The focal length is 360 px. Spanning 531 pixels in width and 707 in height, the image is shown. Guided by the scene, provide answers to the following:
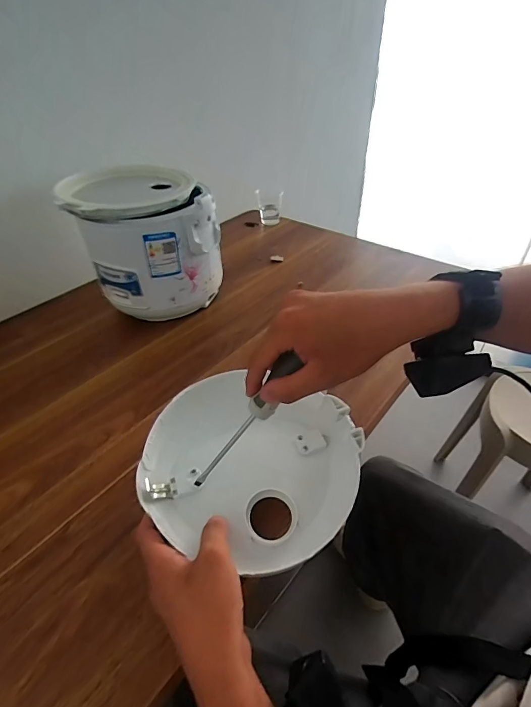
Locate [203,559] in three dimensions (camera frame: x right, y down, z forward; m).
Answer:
(-0.045, 0.151, 0.265)

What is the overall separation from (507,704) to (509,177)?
1.101 meters

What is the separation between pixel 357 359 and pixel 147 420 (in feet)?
1.000

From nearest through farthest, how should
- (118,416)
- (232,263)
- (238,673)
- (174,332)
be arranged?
(238,673), (118,416), (174,332), (232,263)

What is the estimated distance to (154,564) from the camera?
0.283 metres

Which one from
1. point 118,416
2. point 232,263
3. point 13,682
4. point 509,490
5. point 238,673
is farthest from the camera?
point 509,490

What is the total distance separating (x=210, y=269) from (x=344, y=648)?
89.0 cm

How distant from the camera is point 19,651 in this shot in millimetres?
292

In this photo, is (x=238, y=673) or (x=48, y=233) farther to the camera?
(x=48, y=233)

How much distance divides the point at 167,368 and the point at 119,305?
16.0 cm

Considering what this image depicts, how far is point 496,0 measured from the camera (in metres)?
0.438

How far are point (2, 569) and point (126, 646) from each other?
14.3 cm

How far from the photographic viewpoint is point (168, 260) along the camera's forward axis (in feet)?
1.770

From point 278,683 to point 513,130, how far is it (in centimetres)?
108.1

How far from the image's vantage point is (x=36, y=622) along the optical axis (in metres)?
0.306

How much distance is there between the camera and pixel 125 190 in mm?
604

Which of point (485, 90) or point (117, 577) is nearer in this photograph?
point (117, 577)

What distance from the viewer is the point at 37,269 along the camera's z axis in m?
0.675

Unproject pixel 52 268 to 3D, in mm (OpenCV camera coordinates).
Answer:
(-399, -161, 680)

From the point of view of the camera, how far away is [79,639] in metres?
0.296

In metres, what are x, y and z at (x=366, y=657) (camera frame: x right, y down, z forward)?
(0.228, 0.690, 0.823)

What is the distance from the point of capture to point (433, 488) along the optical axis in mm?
568

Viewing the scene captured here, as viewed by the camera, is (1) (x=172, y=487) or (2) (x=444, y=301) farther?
(1) (x=172, y=487)
